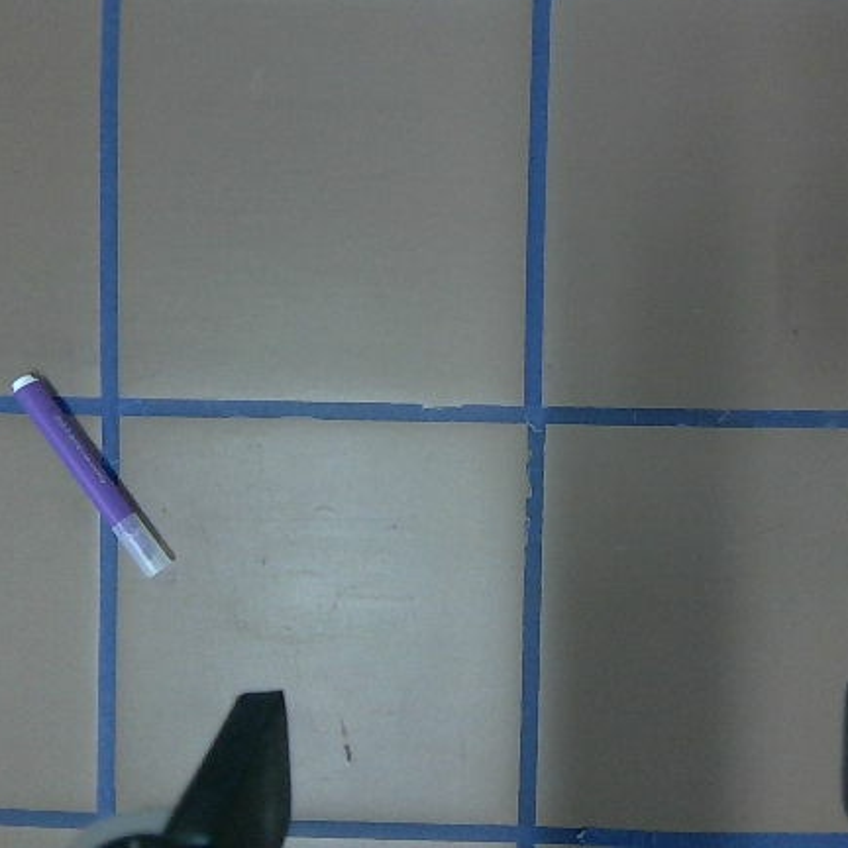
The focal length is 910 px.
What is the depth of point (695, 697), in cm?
51.6
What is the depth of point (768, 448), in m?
0.510
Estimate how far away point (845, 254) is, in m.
0.506
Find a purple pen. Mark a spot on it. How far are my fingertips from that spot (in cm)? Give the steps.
Where the fingertips would meet: pixel (560, 706), depth ≈ 16.0 cm
Purple pen: pixel (81, 464), depth ≈ 51.5 cm
Forward = object depth - fingertip depth = 51.5 - 16.0 = 35.5 cm
Right of the fingertips ≈ -24.4 cm
Down from the fingertips ≈ -1.0 cm
Straight-line distance = √(forward² + right² + down²) = √(35.5² + (-24.4)² + (-1.0)²) = 43.1 cm
